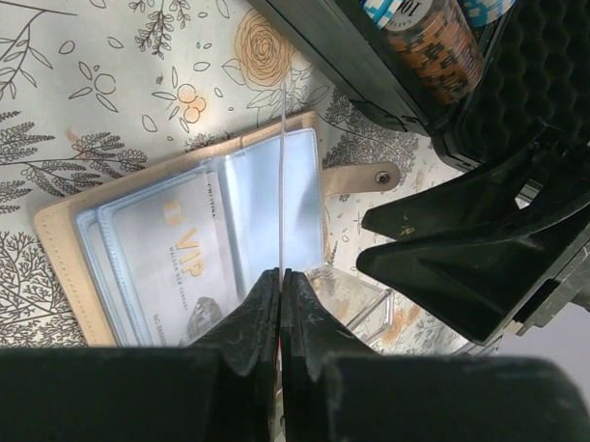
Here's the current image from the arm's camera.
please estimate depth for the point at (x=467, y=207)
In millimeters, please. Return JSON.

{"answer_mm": 252}

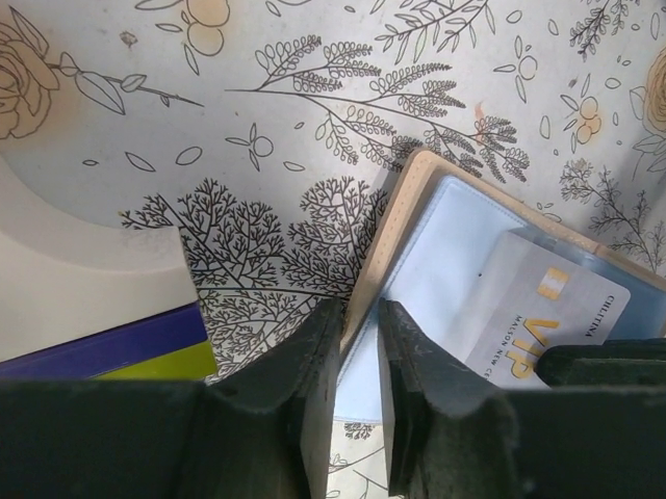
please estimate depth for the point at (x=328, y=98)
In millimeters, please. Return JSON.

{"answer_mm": 131}

